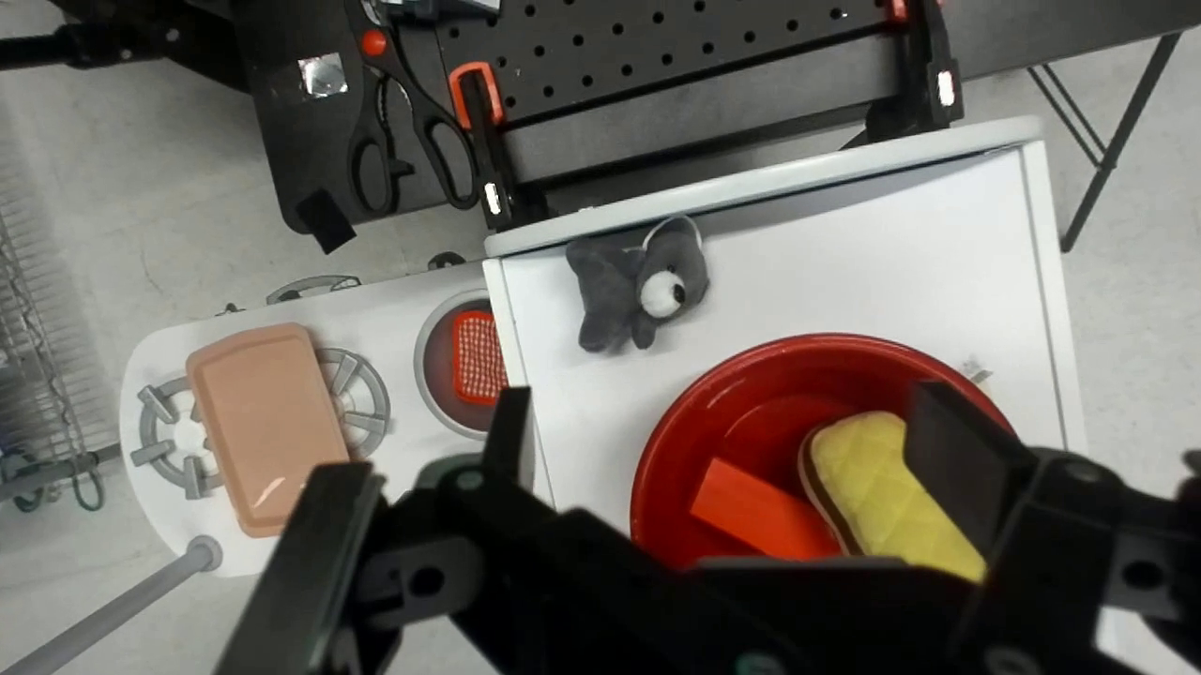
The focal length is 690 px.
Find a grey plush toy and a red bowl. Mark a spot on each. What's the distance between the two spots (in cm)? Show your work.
Grey plush toy: pixel (644, 284), depth ≈ 29.2 cm
Red bowl: pixel (798, 382), depth ≈ 31.6 cm
Difference across the image ≈ 8.5 cm
Depth difference = 31.6 - 29.2 = 2.4 cm
Distance = sqrt(difference across the image^2 + depth difference^2) = sqrt(8.5^2 + 2.4^2) = 8.8 cm
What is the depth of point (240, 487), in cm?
76.8
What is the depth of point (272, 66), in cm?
46.1
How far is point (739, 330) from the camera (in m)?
0.328
